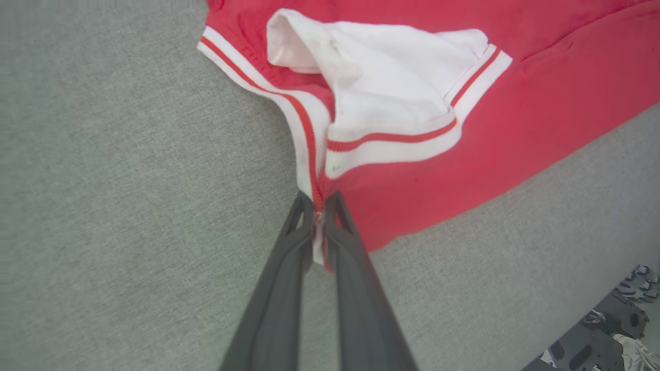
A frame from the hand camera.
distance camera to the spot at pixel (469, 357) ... 16.9 cm
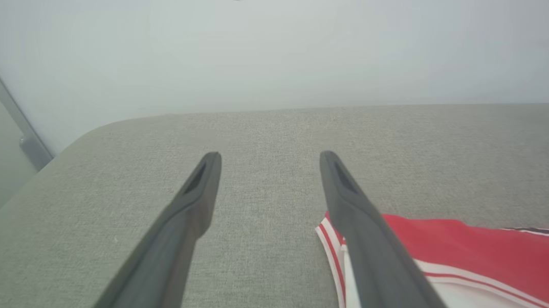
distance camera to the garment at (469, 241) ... 20.1 cm
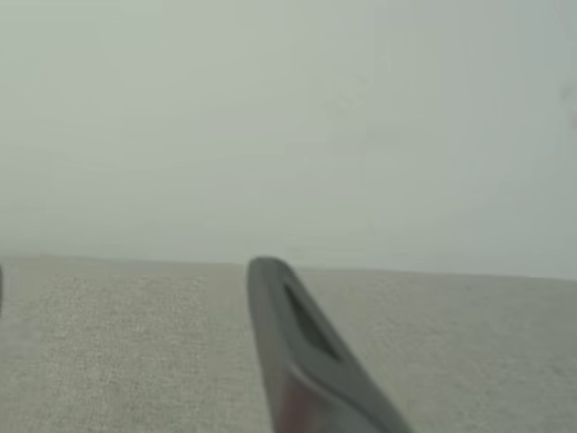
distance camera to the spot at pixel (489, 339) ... 42.4 cm
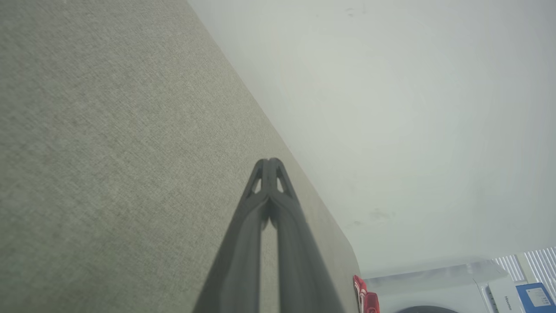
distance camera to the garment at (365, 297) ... 51.8 cm
